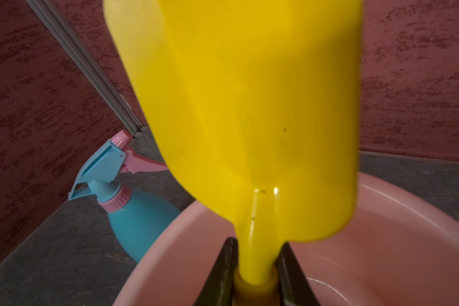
L/R offset from the jaws to the spray bottle at (140,213) (millimeters; positive means right): -144
TCP advance needed to reach the spray bottle at (140,213) (millimeters): 110
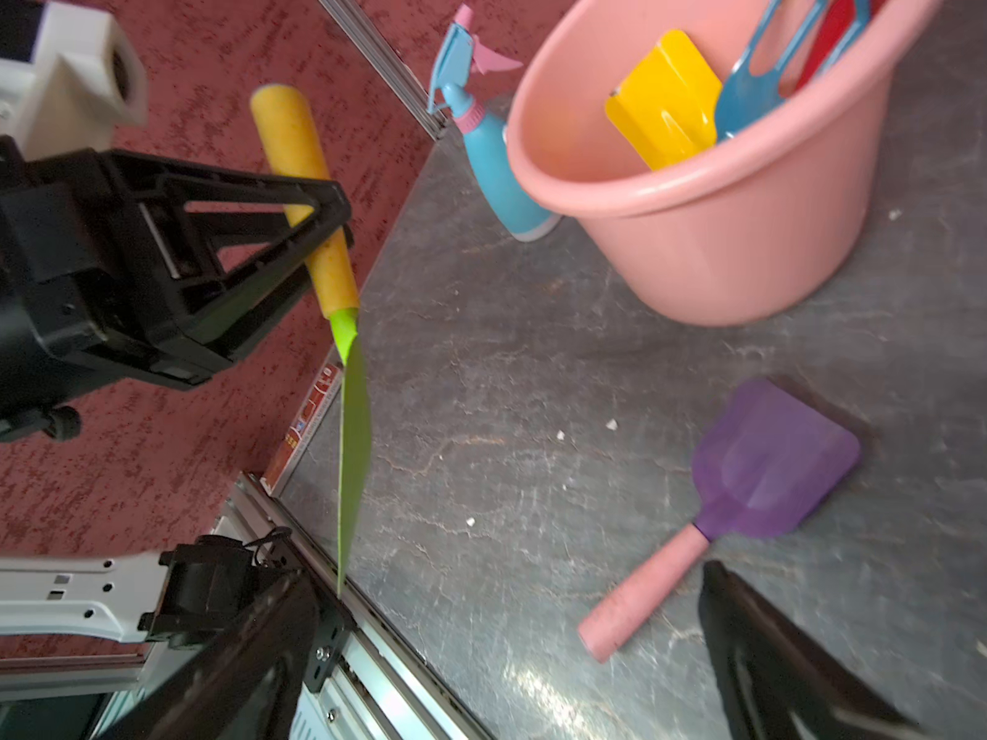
L/R offset from the jaws to the purple spade at (775,453) (millimeters; count right as positive): 172
TCP advance needed to reach the purple spade at (775,453) (millimeters): 150
